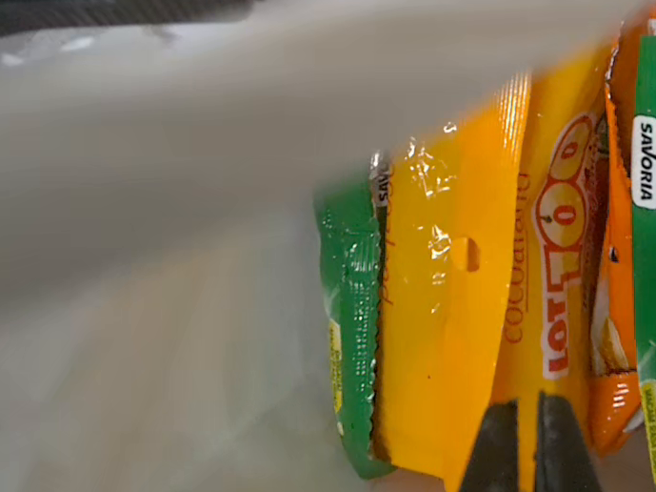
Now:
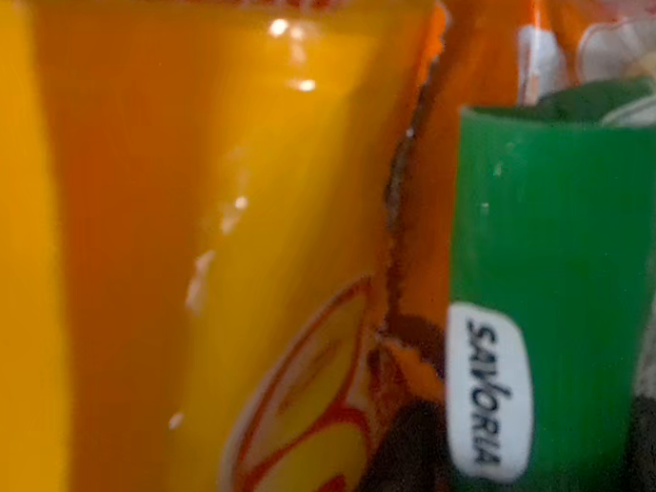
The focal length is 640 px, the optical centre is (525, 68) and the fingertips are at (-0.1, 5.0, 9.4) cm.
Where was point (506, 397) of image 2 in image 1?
[655, 160]
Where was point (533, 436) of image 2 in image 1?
out of view
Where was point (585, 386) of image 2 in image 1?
out of view
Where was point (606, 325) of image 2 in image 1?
out of view
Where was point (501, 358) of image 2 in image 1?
[654, 140]
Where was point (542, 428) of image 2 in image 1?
out of view
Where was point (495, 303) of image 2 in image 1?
[652, 113]
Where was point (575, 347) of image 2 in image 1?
out of view
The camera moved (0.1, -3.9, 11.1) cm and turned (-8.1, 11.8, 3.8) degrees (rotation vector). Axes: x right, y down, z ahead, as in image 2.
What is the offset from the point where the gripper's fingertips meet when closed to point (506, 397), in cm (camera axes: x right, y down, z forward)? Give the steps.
Match in image 1: (655, 160)
Lens distortion: small
Corrected for the turn = (655, 160) rotated by (8.1, -11.8, -3.8) degrees = (523, 63)
Parallax in y = 63 - 397 = -334 px
Pixels from centre = 63 - 68 = -5 px
Depth = (focal length × move down - pixels from centre × move ahead) / parallax = (640 × (-3.9) - (-5) × 11.1) / (-334) = (-2496 - (-55.5)) / (-334) = -2440.5 / (-334) = 7.3 cm
Right of the camera ≈ -0.2 cm
Down from the camera ≈ 3.5 cm
From the fingertips = (right, down, depth) - fingertips = (-0.2, 3.5, 7.3) - (-0.1, 5.0, 9.4) = (-0.1, -1.5, -2.1) cm
Between the fingers? no
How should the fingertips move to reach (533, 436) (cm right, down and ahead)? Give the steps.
Match in image 1: out of view, so can't triangulate
Estimated depth ≈ 7.9 cm
Right of the camera ≈ 0.1 cm
Down from the camera ≈ 4.2 cm
From the fingertips = (right, down, depth) - fingertips = (0.1, 4.2, 7.9) - (-0.1, 5.0, 9.4) = (0.2, -0.8, -1.5) cm
Between the fingers? maybe
